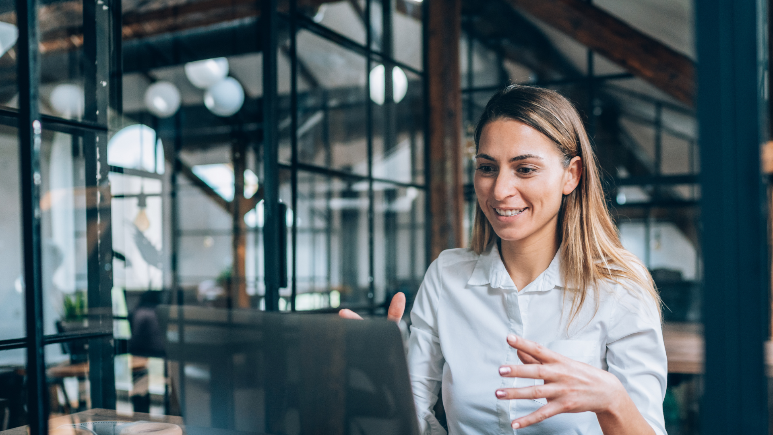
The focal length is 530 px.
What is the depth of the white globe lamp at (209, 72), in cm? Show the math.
Edges: (185, 74), (228, 67)
Actual size ≈ 36.0 cm
Size in the image = sqrt((228 - 185)^2 + (74 - 67)^2) = 44 px
Distance from the camera = focal length * actual size / size in the image = 530 * 36.0 / 44 = 433.6 cm
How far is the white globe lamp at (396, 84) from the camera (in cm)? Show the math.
Edges: (382, 64), (382, 104)
Actual size ≈ 30.7 cm
Size in the image = 104 - 64 = 40 px
Distance from the camera = focal length * actual size / size in the image = 530 * 30.7 / 40 = 406.8 cm
